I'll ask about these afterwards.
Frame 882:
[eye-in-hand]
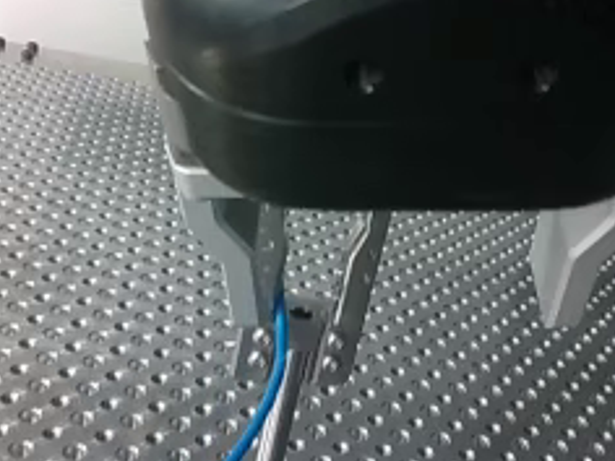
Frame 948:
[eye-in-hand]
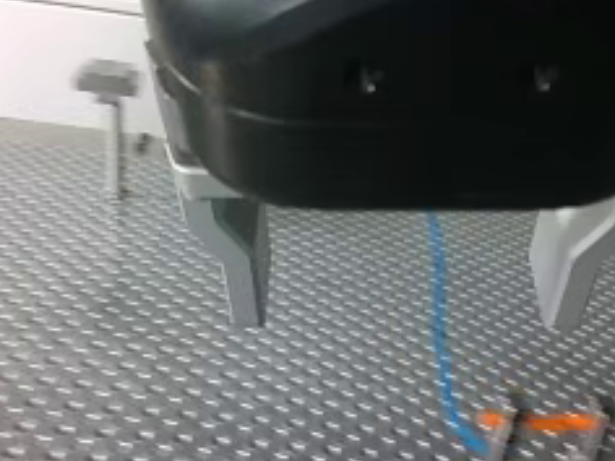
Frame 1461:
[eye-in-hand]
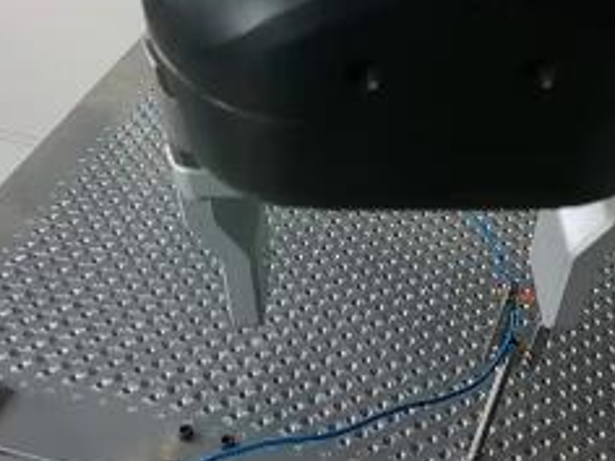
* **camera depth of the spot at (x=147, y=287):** 653 mm
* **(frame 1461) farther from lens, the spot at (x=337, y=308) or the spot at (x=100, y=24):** The spot at (x=100, y=24)
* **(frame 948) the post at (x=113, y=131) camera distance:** 656 mm
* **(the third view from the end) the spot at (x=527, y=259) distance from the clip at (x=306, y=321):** 395 mm
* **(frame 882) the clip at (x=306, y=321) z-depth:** 199 mm
